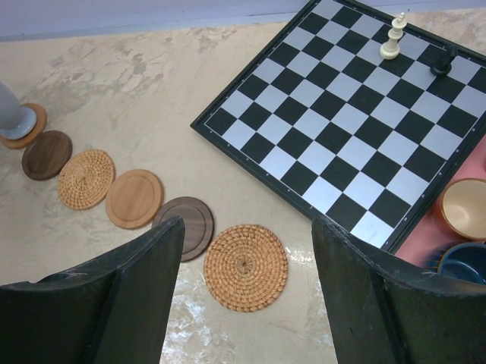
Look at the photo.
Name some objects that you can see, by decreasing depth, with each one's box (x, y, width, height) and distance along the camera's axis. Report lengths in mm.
round light wooden coaster: [0, 103, 47, 46]; 519 mm
light grey cup: [0, 82, 36, 58]; 493 mm
round dark wooden coaster: [22, 130, 50, 50]; 486 mm
round woven coaster: [58, 149, 57, 61]; 458 mm
round light wooden coaster: [105, 169, 59, 60]; 431 mm
round dark wooden coaster: [152, 196, 62, 66]; 403 mm
white chess piece: [380, 12, 27, 48]; 402 mm
black and white chessboard: [191, 0, 295, 251]; 379 mm
black chess piece: [431, 45, 27, 31]; 379 mm
round woven coaster: [204, 224, 84, 88]; 371 mm
pink tray: [395, 136, 91, 130]; 345 mm
dark blue bowl: [437, 243, 49, 42]; 318 mm
orange bowl: [438, 178, 48, 62]; 301 mm

